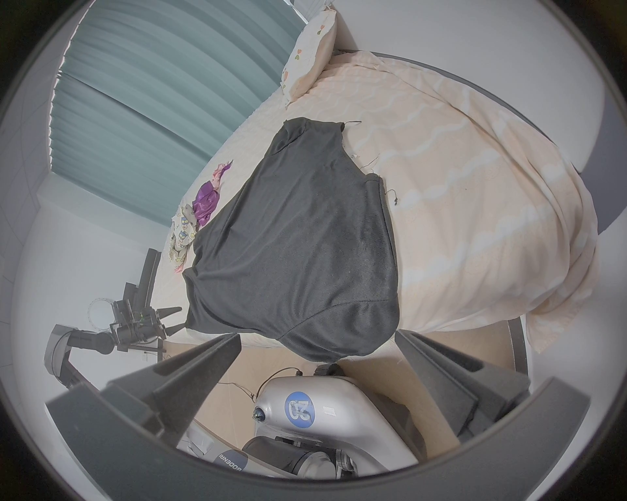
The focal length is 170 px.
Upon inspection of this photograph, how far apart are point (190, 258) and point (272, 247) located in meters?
0.530

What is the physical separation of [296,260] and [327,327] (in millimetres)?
100

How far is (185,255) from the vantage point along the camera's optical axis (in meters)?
0.655

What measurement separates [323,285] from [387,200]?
12.4 centimetres

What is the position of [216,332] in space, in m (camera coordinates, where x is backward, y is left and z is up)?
(-0.321, 0.215, -0.181)

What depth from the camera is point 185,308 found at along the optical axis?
19.09 inches

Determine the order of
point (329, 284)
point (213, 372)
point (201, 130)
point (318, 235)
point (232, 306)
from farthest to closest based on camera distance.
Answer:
point (201, 130), point (232, 306), point (318, 235), point (329, 284), point (213, 372)

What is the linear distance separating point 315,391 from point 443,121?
574 millimetres

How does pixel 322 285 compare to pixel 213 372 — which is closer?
pixel 213 372

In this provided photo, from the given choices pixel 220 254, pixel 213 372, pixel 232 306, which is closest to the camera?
pixel 213 372

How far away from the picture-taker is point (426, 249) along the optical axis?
142 mm

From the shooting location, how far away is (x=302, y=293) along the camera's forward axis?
0.214 m

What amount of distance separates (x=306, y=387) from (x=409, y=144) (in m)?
0.536

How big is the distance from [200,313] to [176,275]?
468 mm

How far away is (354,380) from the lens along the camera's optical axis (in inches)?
13.90

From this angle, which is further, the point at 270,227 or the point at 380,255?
the point at 270,227

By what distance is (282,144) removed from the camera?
395 mm

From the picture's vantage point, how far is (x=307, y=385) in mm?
359

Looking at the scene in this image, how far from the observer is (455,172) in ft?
0.452

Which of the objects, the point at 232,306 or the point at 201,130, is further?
the point at 201,130

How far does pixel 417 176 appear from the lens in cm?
16.7

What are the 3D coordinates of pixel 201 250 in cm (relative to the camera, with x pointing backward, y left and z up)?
(-50.7, 37.3, 0.0)

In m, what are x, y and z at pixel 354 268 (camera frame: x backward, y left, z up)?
(-0.183, -0.045, -0.019)
